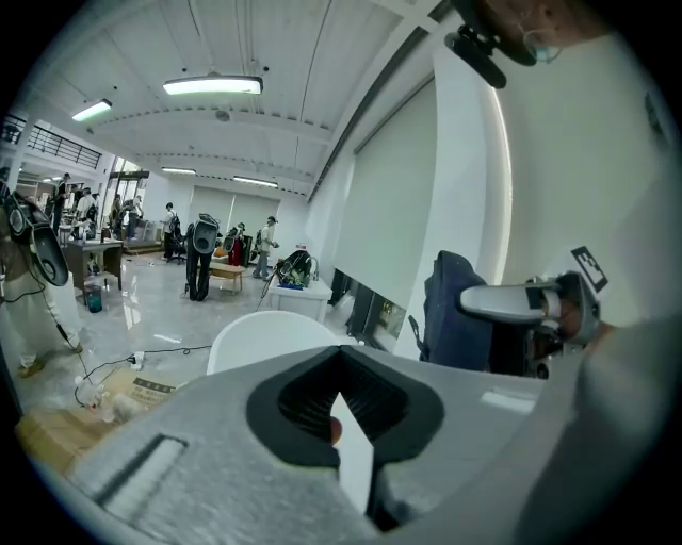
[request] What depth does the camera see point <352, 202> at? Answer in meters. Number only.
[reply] 1.757
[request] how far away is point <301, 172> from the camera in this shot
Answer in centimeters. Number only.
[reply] 353.8
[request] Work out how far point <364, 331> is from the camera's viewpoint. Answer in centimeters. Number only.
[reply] 141.5
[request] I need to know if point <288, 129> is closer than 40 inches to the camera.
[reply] no
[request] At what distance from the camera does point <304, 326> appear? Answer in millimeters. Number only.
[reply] 1044
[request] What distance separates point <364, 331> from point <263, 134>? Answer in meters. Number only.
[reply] 3.302
